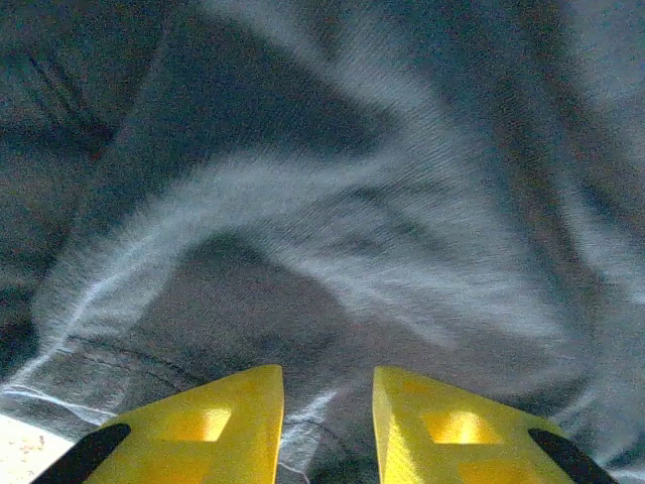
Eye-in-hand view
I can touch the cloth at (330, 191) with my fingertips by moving 0.000 metres to the right, 0.036 metres up and 0.036 metres forward.
